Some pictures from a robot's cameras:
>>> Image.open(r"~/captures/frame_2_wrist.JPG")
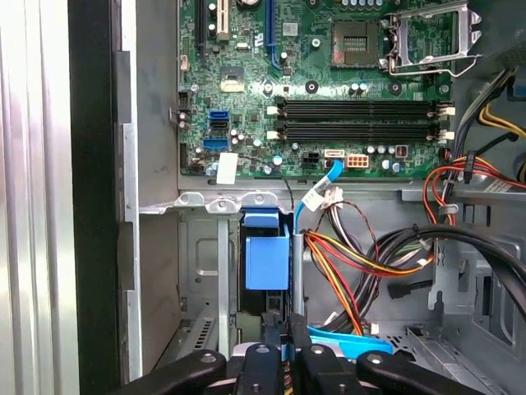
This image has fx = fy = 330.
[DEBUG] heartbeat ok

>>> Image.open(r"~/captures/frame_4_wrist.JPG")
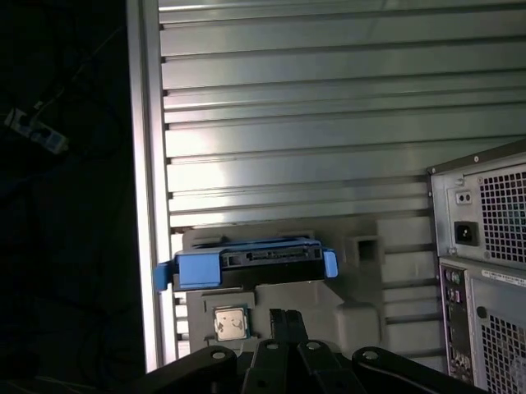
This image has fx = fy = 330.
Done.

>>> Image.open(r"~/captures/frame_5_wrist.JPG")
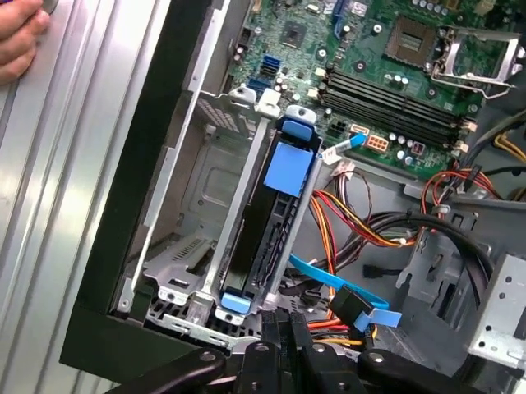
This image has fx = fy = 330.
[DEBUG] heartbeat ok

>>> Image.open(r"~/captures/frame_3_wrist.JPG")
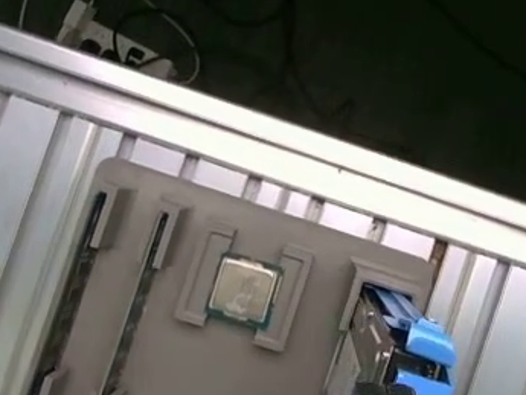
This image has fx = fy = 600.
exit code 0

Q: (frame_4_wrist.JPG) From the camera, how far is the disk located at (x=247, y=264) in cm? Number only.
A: 21.3
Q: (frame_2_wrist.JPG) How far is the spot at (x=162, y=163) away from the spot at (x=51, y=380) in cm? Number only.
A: 26.2
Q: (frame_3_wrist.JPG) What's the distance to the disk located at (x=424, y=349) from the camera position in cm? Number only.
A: 20.2
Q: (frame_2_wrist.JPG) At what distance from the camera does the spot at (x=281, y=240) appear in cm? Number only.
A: 15.7
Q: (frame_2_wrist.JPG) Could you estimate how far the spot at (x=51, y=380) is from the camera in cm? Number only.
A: 32.8
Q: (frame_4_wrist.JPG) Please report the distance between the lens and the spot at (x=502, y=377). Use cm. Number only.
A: 27.7
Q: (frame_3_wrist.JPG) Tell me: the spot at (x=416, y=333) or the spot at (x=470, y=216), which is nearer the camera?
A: spot at (x=416, y=333)
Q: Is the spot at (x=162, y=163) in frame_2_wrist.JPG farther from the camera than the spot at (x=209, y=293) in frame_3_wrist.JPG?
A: no
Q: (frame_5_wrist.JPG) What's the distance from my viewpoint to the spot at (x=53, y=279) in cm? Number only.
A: 35.2
